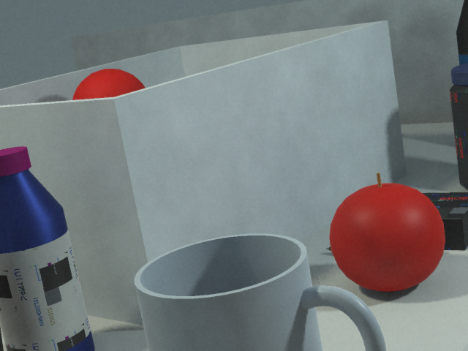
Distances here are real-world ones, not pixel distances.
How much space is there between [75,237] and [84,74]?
0.330 m

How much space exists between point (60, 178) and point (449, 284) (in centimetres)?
29.6

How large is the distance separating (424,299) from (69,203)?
0.270 meters

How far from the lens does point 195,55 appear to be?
997 mm

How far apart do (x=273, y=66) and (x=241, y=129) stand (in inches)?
2.77

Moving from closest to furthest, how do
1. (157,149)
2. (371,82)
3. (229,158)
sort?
(157,149) < (229,158) < (371,82)

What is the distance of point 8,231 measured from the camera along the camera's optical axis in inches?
19.79

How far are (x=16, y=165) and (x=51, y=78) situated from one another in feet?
1.182

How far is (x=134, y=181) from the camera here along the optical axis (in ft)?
1.803

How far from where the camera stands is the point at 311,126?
72.2cm

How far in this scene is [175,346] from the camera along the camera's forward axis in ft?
1.218

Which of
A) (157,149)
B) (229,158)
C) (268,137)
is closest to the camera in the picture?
(157,149)

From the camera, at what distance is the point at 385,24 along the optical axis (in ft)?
2.717

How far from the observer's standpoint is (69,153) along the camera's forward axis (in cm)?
58.0

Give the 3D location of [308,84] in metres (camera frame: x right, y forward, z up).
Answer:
(0.067, 0.716, 0.083)

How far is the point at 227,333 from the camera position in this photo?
1.185 feet

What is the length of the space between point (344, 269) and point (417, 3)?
66.5cm

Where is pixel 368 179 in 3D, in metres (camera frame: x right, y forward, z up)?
(0.138, 0.804, -0.004)

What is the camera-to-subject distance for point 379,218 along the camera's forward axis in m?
0.534

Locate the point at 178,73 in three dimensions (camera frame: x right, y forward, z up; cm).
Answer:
(-7.1, 100.7, 13.0)

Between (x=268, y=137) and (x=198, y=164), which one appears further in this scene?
(x=268, y=137)

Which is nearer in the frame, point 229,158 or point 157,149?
point 157,149

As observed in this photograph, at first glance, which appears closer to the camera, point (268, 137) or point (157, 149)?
point (157, 149)
